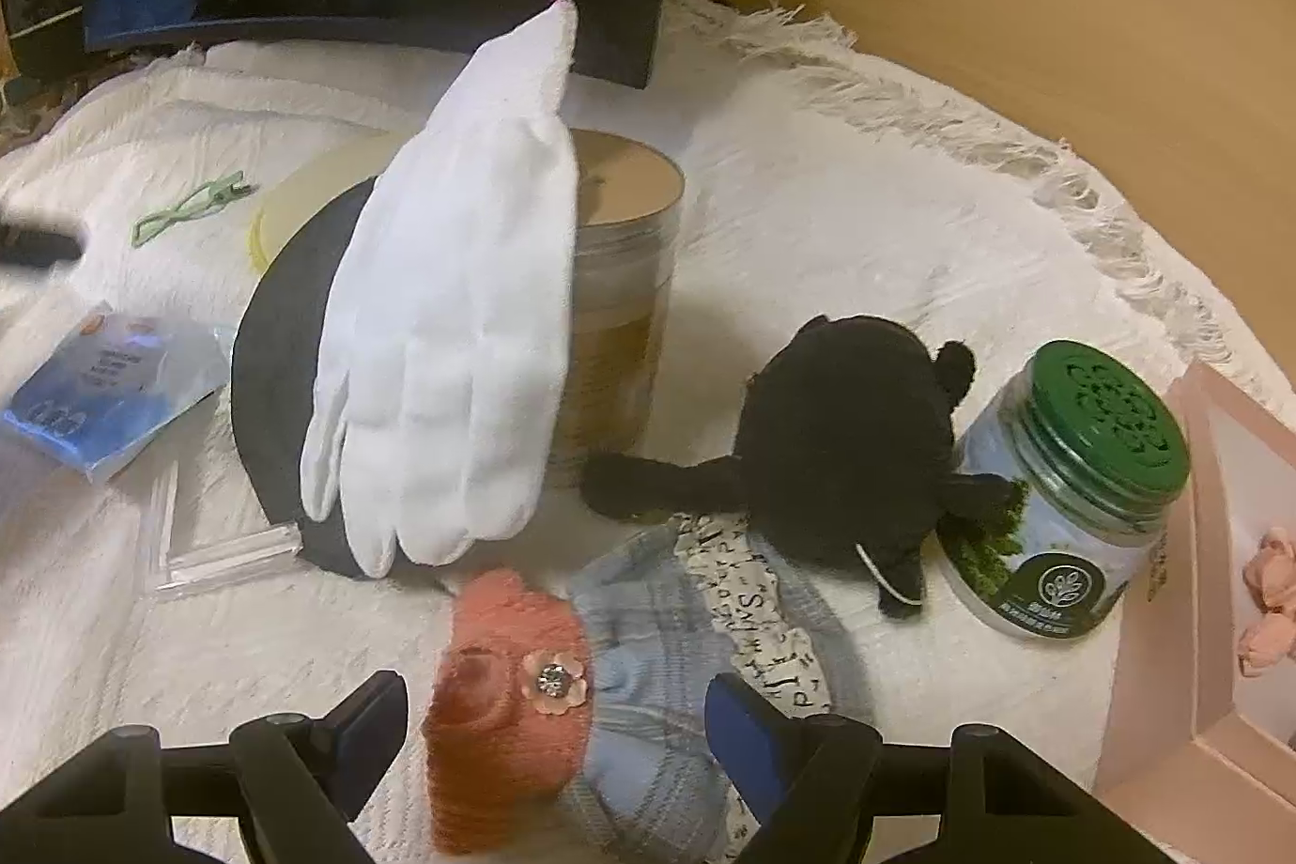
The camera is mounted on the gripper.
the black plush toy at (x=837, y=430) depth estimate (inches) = 7.4
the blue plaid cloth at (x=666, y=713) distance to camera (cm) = 17.0
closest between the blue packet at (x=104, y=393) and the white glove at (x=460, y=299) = white glove
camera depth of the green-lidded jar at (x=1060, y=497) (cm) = 16.3
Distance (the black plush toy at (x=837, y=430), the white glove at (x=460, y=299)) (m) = 0.110
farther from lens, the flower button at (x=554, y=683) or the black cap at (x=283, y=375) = black cap
